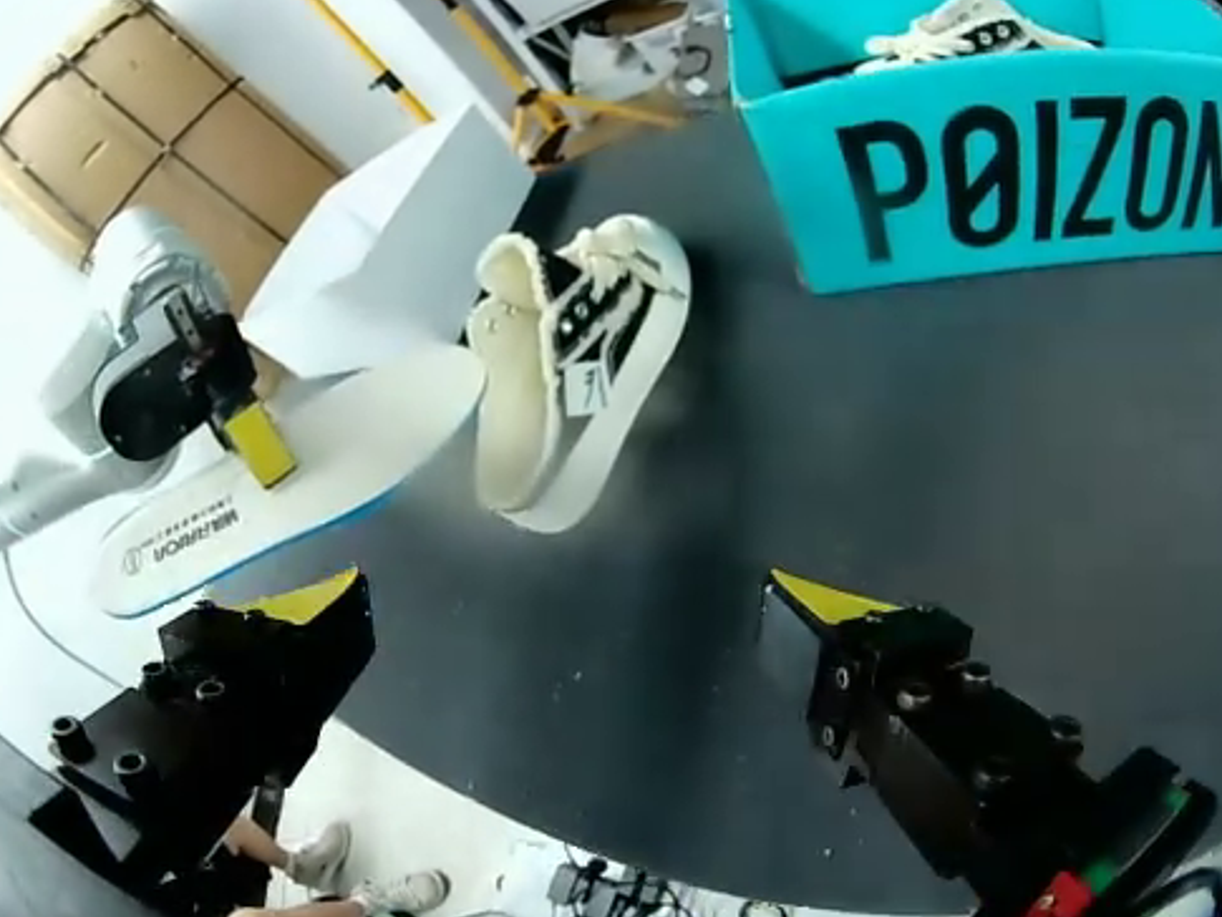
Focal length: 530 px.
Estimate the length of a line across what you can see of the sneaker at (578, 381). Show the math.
Actual span ≈ 19.6 cm
Opposite edges: (578, 235), (578, 515)
Span in the image = 515 − 235 = 280 px
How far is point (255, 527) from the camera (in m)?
0.205
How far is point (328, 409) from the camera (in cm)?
27.4
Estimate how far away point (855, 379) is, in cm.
29.2
